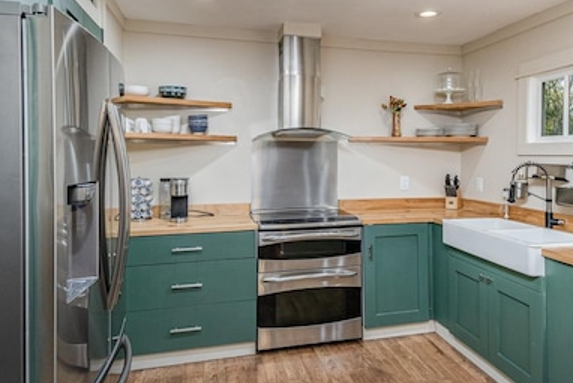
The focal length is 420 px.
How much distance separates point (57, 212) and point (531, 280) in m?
2.11

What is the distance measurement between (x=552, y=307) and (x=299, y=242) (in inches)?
61.6

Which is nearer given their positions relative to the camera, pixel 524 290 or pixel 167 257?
pixel 524 290

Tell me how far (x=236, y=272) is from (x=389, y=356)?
3.87 feet

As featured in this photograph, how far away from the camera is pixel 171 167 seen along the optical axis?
333 cm

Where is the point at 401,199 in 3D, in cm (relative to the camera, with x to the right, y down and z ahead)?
(105, 6, 368)

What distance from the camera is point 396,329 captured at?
319cm

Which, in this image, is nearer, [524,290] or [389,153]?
[524,290]

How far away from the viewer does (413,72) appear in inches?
142

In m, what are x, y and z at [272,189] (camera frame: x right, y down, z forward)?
(-0.10, -0.03, 3.51)

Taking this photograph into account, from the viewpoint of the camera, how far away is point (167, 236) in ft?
9.13

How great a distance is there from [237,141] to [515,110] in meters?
2.19

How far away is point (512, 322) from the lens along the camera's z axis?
2.28 m

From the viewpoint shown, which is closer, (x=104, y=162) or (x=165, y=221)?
(x=104, y=162)

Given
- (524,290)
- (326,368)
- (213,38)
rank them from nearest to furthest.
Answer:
(524,290) → (326,368) → (213,38)

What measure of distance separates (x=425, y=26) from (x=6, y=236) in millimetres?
2952

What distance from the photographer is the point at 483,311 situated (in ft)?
8.29

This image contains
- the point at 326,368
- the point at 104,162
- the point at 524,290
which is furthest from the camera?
the point at 326,368

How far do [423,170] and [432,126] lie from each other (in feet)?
1.34

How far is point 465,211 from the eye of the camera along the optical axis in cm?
352

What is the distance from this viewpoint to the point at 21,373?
1.13 metres

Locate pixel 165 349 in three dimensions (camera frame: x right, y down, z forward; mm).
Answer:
(-737, 978, 2878)

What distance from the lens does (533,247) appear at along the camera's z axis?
2017 millimetres
